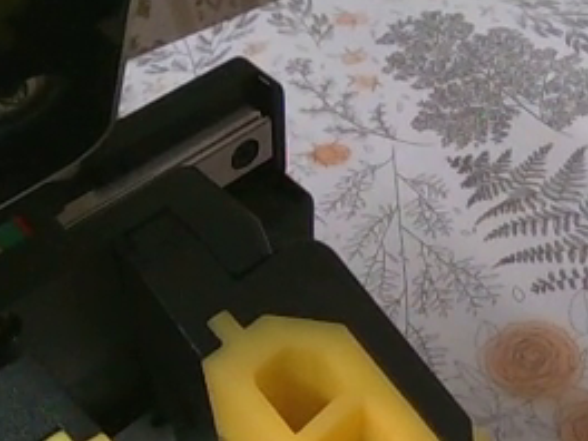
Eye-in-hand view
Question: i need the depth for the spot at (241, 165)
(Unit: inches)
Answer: About 5.9 inches.

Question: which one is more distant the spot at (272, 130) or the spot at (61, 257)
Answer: The spot at (272, 130).

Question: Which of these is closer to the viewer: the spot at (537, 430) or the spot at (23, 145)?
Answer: The spot at (23, 145).

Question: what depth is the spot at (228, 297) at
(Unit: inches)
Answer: About 4.7 inches.

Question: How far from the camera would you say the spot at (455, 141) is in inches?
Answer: About 18.2 inches.

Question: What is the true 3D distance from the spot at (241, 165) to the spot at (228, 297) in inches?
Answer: About 1.4 inches.

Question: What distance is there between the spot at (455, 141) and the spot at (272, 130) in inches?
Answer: About 12.8 inches.

